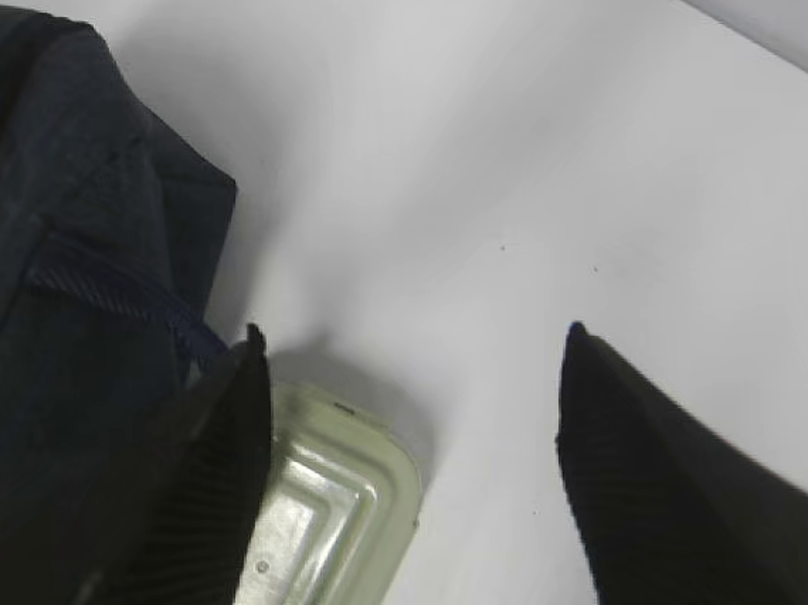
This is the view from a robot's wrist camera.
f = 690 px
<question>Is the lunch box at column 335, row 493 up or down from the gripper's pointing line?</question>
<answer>Shift down.</answer>
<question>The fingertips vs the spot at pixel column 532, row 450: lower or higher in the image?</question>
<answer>In the image, the fingertips appear higher than the spot at pixel column 532, row 450.</answer>
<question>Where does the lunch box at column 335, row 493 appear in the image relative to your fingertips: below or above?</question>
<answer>The lunch box at column 335, row 493 appears below the fingertips in the image.</answer>
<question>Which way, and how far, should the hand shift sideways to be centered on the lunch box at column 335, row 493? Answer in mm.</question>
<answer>Looks like 30mm to the left.</answer>
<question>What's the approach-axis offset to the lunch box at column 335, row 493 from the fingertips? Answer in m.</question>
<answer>About 0.119m.</answer>
